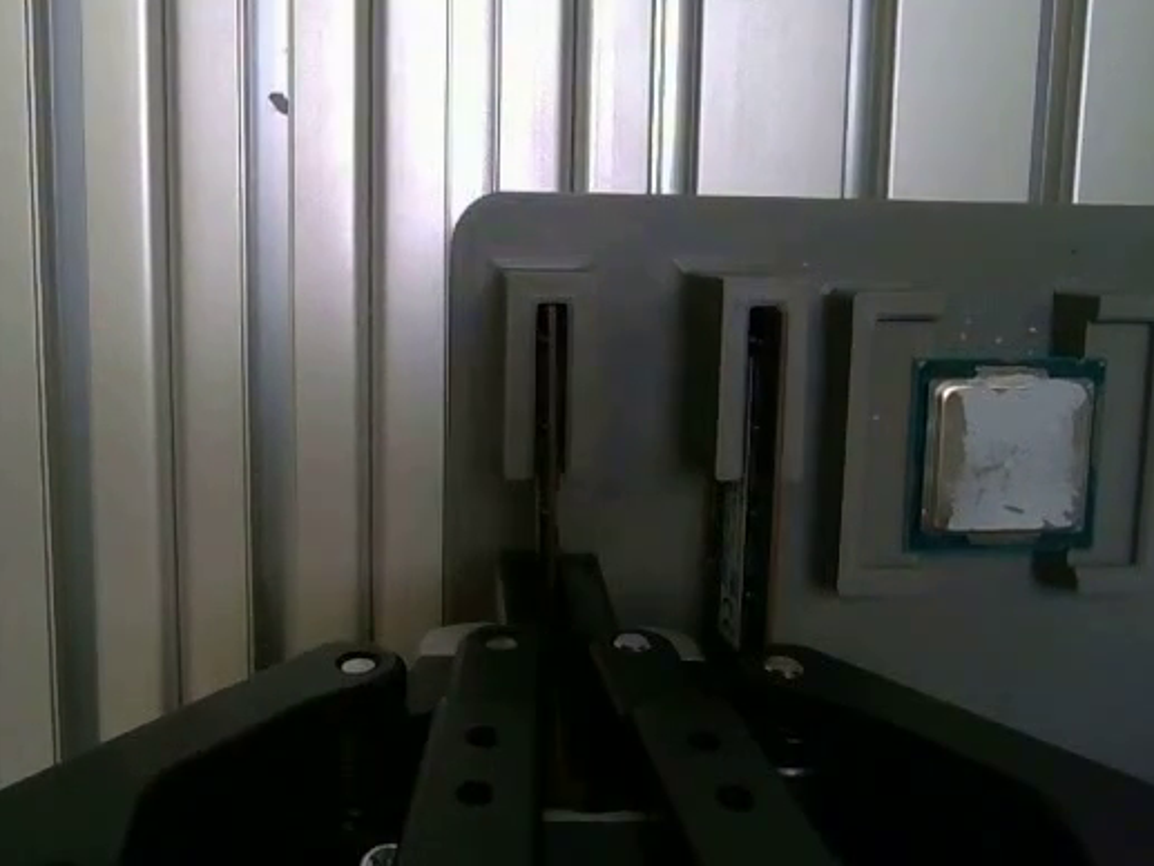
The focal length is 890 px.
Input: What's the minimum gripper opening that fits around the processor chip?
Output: 0.033 m.
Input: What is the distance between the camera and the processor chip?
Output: 0.161 m.
